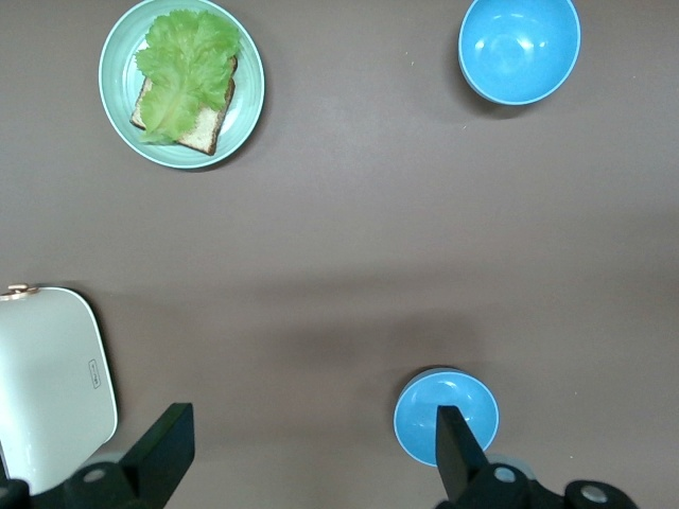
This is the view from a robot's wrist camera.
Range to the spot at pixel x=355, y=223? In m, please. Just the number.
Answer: 0.532
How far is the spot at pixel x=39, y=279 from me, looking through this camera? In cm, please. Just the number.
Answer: 55.1
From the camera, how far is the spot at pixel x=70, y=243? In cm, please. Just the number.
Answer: 54.2
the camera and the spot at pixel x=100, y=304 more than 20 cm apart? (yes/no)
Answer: yes
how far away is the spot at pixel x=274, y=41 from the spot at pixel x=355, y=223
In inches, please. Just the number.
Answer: 9.6
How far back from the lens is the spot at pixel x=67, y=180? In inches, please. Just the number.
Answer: 20.8
